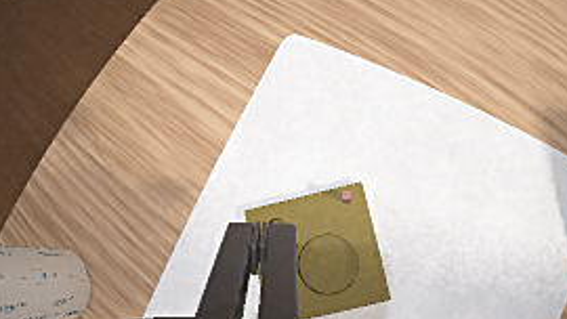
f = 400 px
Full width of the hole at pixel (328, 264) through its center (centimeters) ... 4.3 centimeters
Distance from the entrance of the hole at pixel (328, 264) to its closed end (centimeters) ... 1.0 centimeters
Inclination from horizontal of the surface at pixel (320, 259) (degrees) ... 0 degrees
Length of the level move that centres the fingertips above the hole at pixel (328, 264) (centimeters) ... 2.8 centimeters
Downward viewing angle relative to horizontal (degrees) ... 74 degrees
